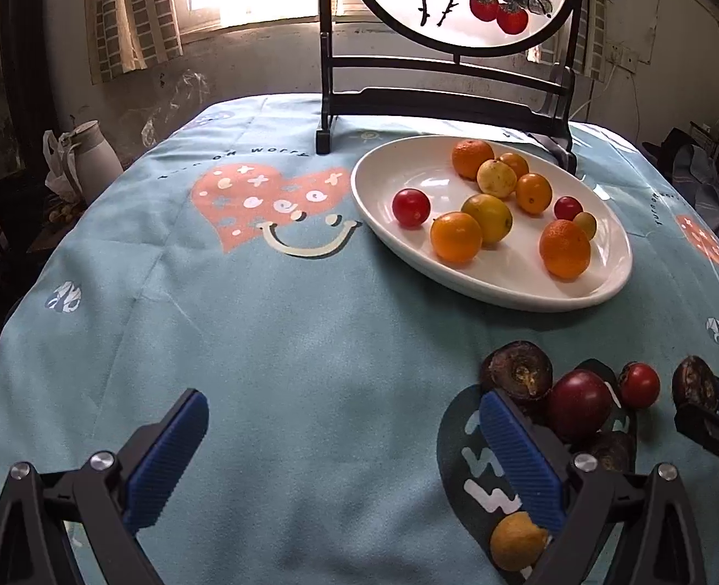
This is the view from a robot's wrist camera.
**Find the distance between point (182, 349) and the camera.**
about 18 cm

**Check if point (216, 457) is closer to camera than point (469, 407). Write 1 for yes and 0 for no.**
1

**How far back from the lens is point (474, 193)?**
about 31 cm

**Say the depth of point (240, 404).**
about 16 cm

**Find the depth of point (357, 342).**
about 19 cm

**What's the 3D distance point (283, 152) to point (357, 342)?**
about 28 cm

